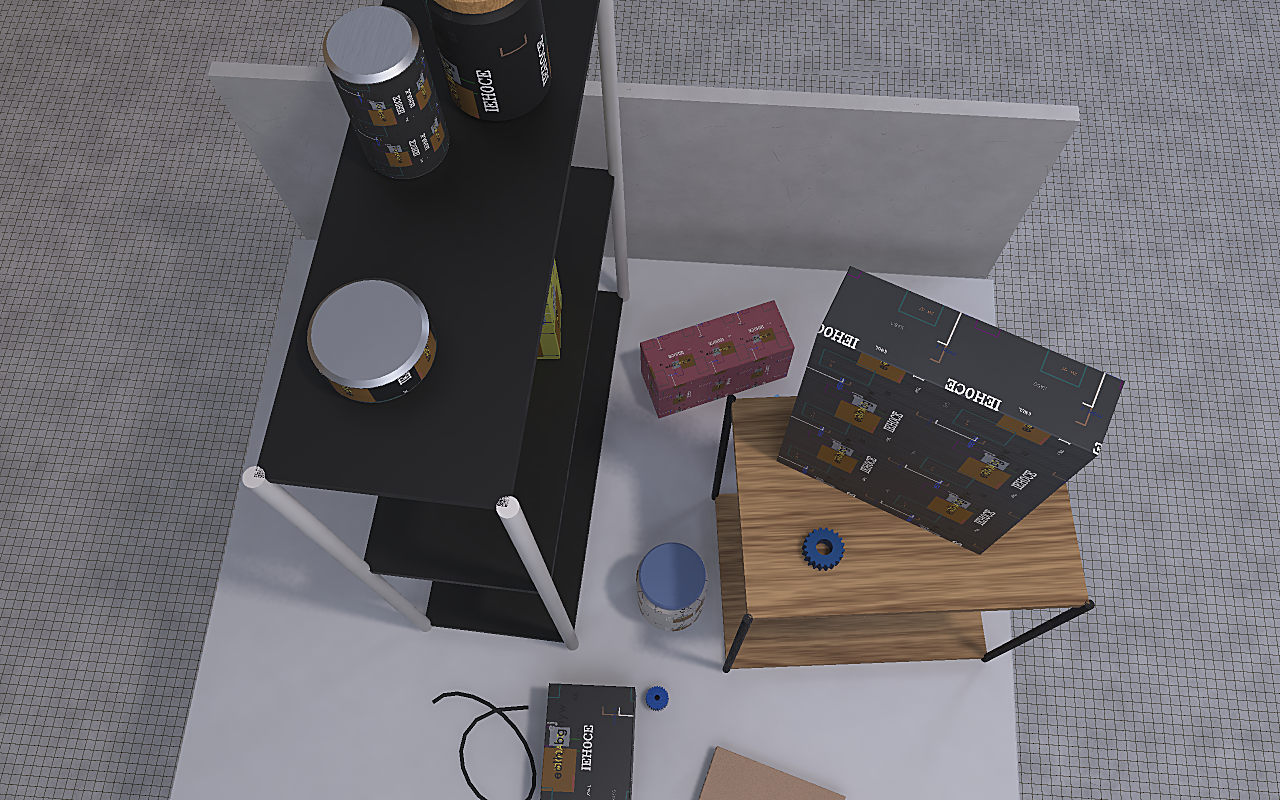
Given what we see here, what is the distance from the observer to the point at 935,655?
125.5 cm

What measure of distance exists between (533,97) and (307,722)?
0.799 meters

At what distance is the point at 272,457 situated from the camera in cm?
74.7

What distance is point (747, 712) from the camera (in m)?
1.247

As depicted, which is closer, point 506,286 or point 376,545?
point 506,286

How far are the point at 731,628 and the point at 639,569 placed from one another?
0.547 ft

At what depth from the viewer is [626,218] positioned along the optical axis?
56.99 inches

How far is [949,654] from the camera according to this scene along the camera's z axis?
49.40 inches

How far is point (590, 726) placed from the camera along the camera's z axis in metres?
1.166

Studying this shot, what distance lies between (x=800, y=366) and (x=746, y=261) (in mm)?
206

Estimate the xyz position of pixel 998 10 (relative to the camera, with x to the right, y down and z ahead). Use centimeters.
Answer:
(86.6, -94.1, 259.4)

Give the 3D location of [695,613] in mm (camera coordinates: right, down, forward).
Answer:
(63, 244, 1227)

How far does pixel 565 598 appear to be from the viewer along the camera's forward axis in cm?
128.8

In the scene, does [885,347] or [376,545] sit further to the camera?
[376,545]

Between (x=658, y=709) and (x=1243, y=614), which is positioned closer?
(x=658, y=709)

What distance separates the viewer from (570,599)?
1288 millimetres

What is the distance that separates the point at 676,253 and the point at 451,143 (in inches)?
28.07
